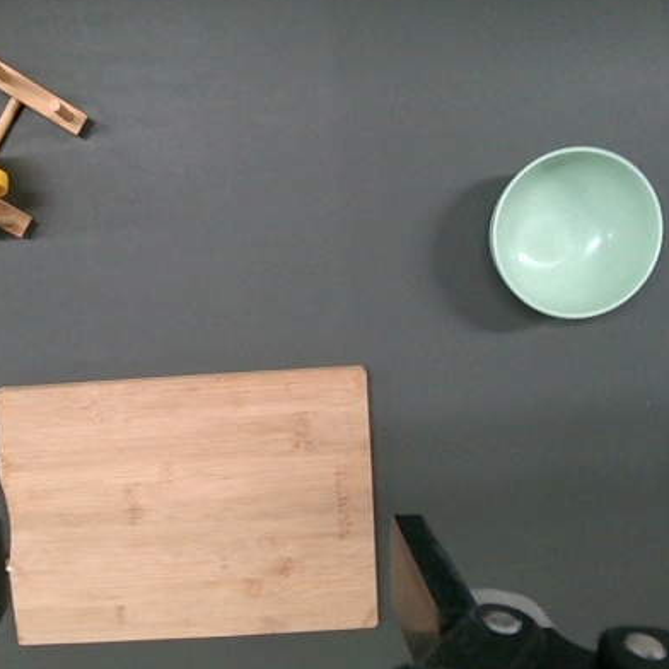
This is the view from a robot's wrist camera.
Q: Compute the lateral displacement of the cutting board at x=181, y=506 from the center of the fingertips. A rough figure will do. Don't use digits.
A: Left four centimetres.
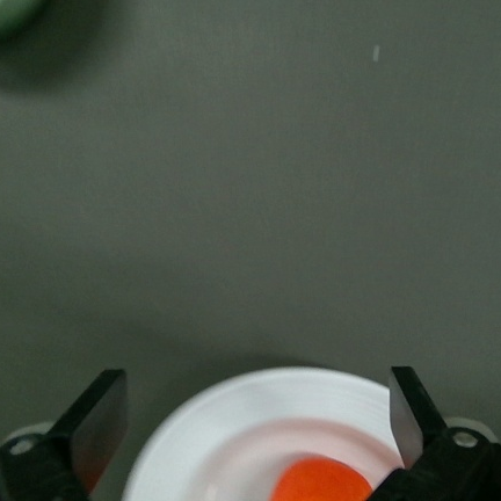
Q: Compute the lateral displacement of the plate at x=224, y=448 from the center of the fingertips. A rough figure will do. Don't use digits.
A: Left three centimetres.
